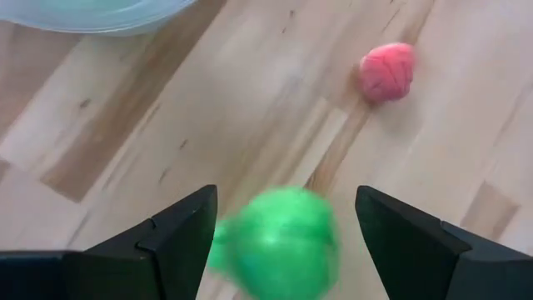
What left-right shift would put the TCP in line with the green fruit located at column 279, row 242 in inches?
Left by 0.2 inches
How much distance separates the camera from the green fruit located at column 279, row 242 in inches?
4.3 inches
